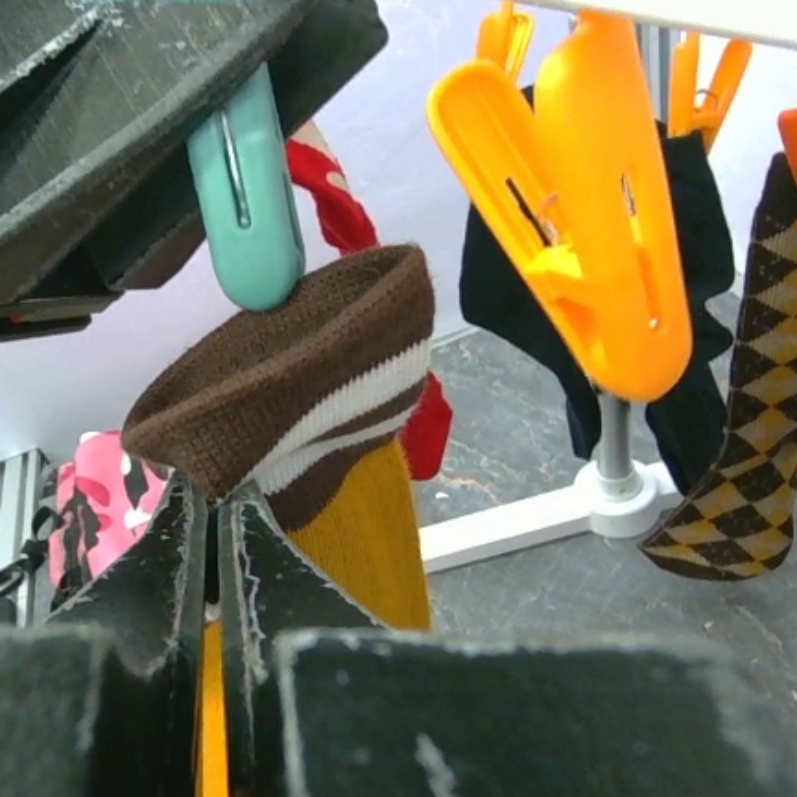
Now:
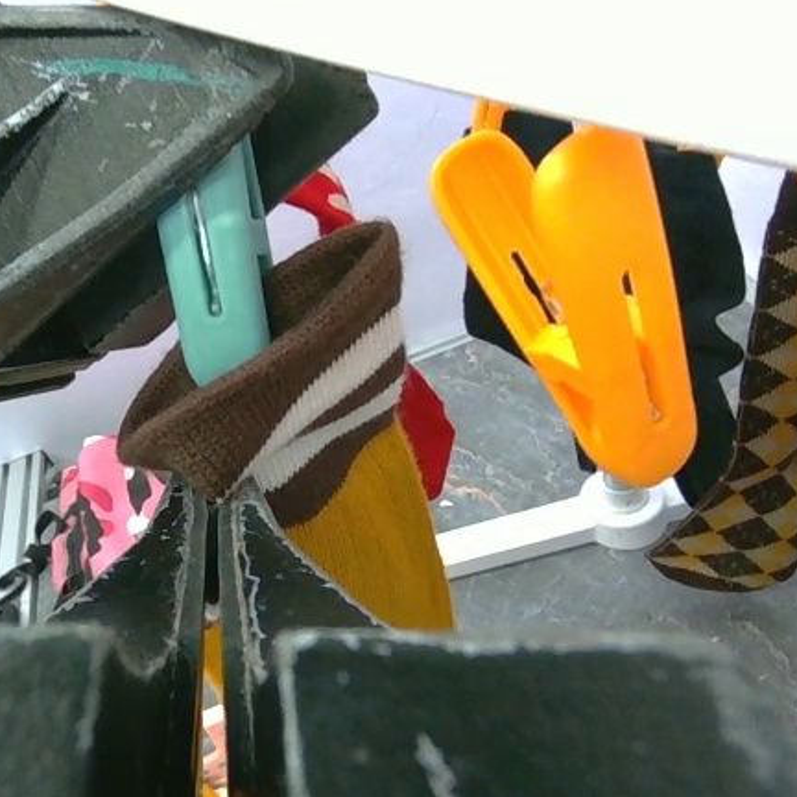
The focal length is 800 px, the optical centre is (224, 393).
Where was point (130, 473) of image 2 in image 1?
[127, 468]
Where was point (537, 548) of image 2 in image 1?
[532, 538]
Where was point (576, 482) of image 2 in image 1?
[570, 472]
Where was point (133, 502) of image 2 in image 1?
[130, 497]
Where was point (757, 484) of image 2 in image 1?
[747, 471]
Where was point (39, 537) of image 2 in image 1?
[36, 533]
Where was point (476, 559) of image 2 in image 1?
[473, 549]
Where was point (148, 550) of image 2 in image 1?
on the gripper
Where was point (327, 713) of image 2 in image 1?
on the gripper
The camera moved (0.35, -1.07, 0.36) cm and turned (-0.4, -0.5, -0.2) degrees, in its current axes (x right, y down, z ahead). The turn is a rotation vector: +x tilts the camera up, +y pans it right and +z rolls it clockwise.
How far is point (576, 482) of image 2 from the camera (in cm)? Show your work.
Match in image 1: (570, 472)
Lens distortion: small
Without the rotation = (570, 472) rotated by (0.4, 0.5, 0.2) degrees = (578, 468)
Shift in y = 468 - 482 = -14 px
Pixels from centre = 468 - 393 = 75 px
Depth = (focal length × move down - pixels from centre × move ahead) / shift = (800 × (-1.07) - 75 × 0.36) / (-14) = (-856 - 27) / (-14) = -883 / (-14) = 63.1 cm
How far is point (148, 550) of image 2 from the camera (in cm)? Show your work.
Match in image 1: it moves with the camera, so can't triangulate
Depth by eye ≈ 10.2 cm
